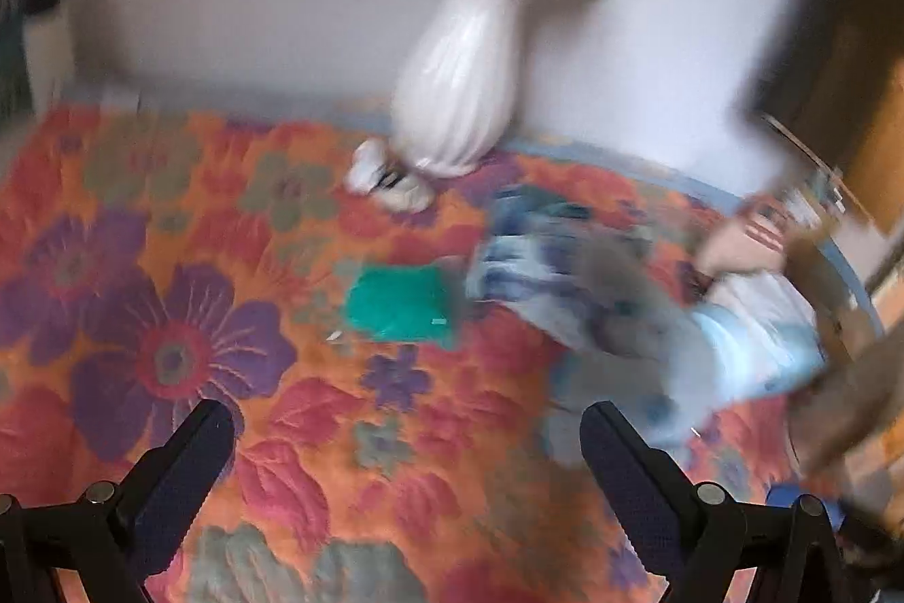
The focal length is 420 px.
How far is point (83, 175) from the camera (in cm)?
22.4
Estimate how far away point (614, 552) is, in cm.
15.4
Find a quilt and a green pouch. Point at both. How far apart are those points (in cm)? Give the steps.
Quilt: at (272, 510), depth ≈ 14.4 cm
Green pouch: at (402, 306), depth ≈ 19.6 cm
Difference across the image ≈ 9.5 cm
Depth difference = 19.6 − 14.4 = 5.2 cm
Total distance = √(difference across the image² + depth difference²) = √(9.5² + 5.2²) = 10.8 cm
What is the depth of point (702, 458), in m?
0.197
